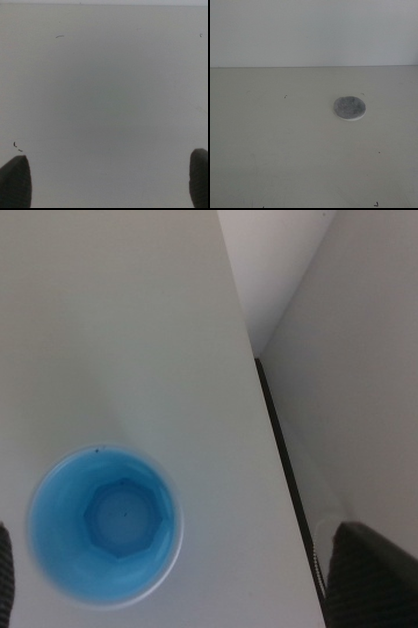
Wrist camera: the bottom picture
The gap between the jaw tips and the cup at (106, 526) is about 0.195 m.
